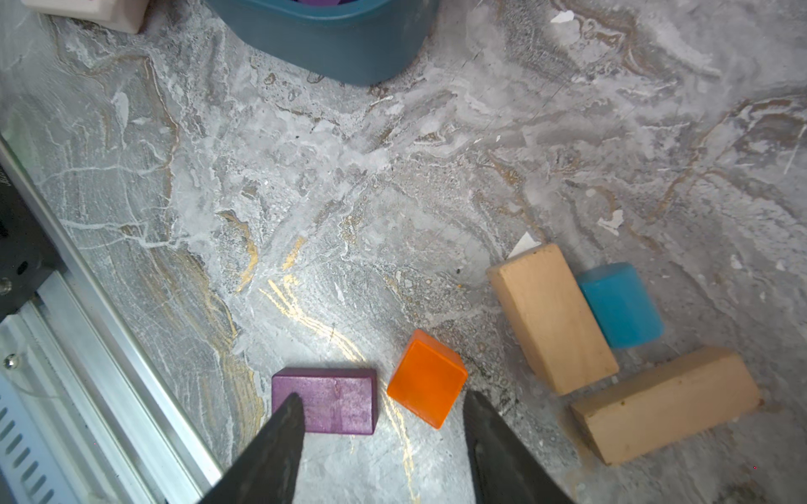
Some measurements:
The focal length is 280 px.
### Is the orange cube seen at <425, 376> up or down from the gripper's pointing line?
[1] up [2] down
2

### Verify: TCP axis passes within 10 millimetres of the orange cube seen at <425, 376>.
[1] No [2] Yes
1

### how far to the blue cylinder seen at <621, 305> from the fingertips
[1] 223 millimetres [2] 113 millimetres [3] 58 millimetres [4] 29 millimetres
2

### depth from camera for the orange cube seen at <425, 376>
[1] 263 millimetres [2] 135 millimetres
2

